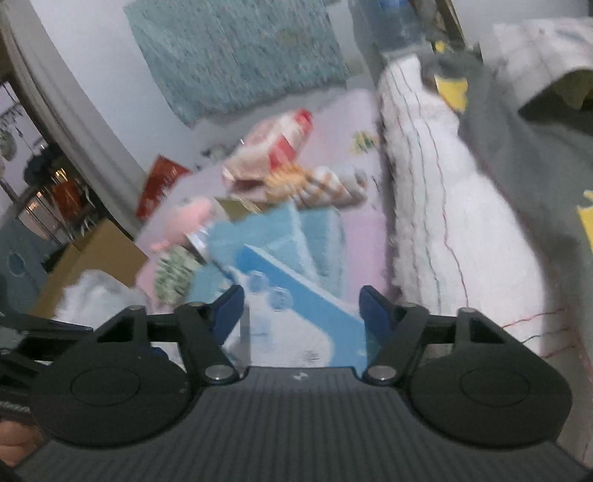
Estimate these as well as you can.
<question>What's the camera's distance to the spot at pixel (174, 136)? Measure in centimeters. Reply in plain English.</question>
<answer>The camera is 164cm from the spot at pixel (174, 136).</answer>
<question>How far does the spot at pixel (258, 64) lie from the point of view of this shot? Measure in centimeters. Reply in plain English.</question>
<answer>Around 131cm.</answer>
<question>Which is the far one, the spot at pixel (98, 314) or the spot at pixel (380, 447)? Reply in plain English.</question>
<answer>The spot at pixel (98, 314) is farther.</answer>
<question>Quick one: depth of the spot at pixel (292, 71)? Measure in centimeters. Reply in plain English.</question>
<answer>Around 133cm.</answer>
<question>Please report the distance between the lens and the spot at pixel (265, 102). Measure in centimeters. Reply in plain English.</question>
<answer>I'd estimate 147cm.</answer>
